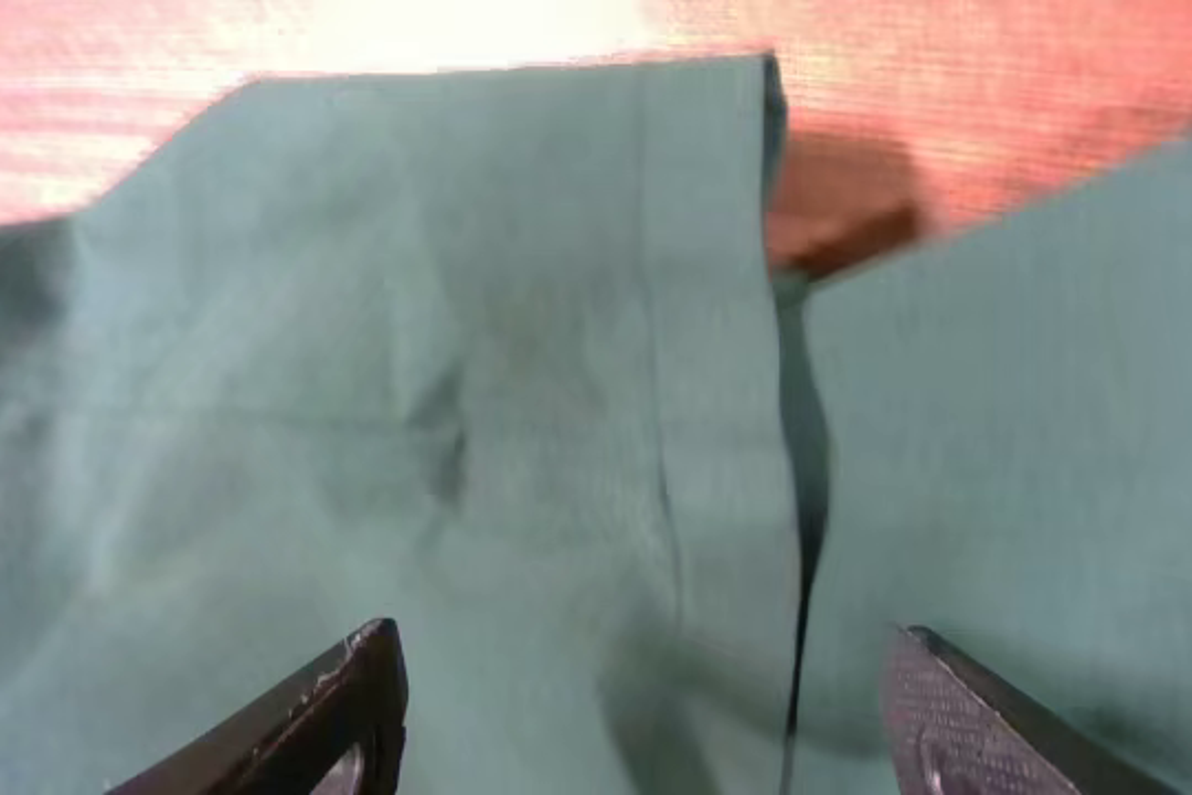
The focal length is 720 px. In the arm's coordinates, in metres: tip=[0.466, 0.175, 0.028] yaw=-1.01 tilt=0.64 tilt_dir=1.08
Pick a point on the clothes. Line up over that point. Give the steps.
Clothes: pixel (471, 376)
Spot straight below the gripper: (722, 616)
Gap right in the picture ≈ -0.054 m
Gap up in the picture ≈ 0.045 m
Picture right, in the arm's axes = (cos(yaw), sin(yaw)) = (cos(-1.01), sin(-1.01)) = (0.532, -0.847)
Picture up, in the arm's axes = (-sin(yaw), cos(yaw)) = (0.847, 0.532)
Move = gap right × picture right + gap up × picture up = -0.054 × (0.532, -0.847) + 0.045 × (0.847, 0.532) = (0.009, 0.070) m
New position = tip + move = (0.466, 0.175) + (0.009, 0.070) = (0.475, 0.245) m
Length of the move = √(0.009² + 0.070²) = 0.071 m
Lined up already (within 0.02 m)? 0.071 ≥ 0.02, so no
